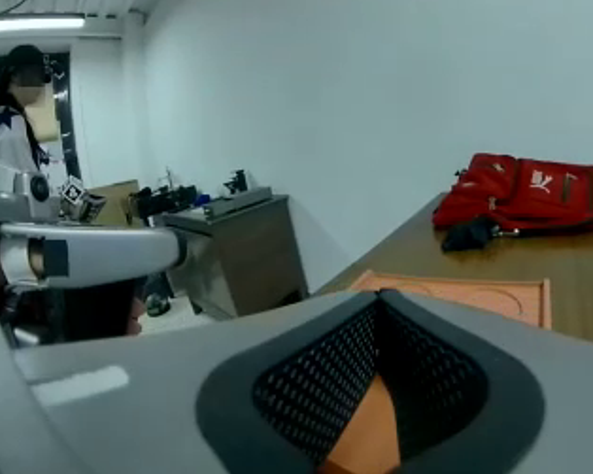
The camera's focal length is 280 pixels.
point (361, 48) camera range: 948 millimeters
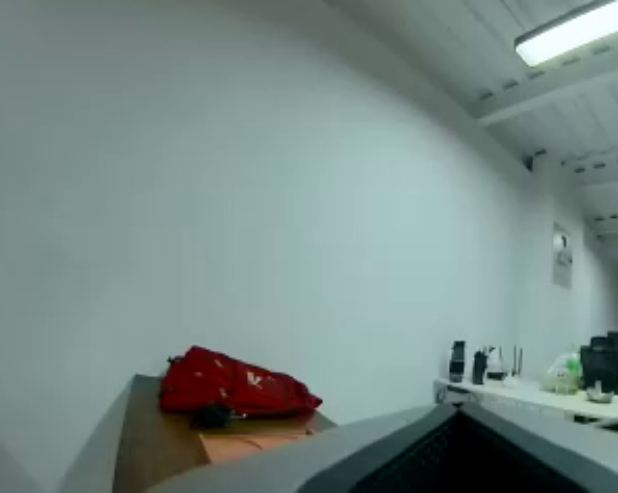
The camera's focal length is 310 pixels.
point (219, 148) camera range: 1340 millimeters
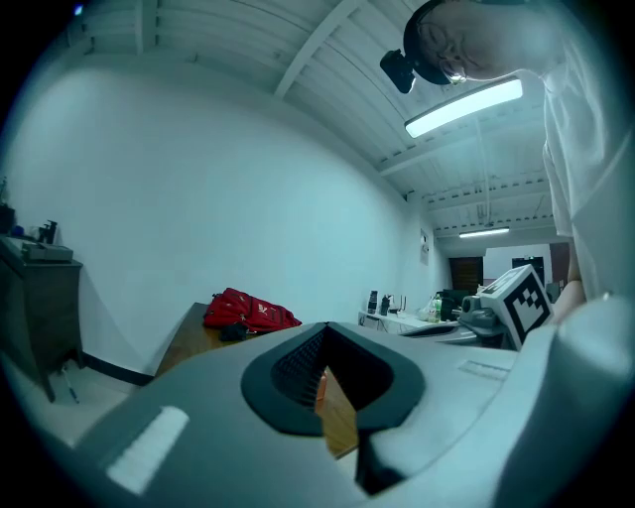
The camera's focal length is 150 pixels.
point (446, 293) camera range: 2464 millimeters
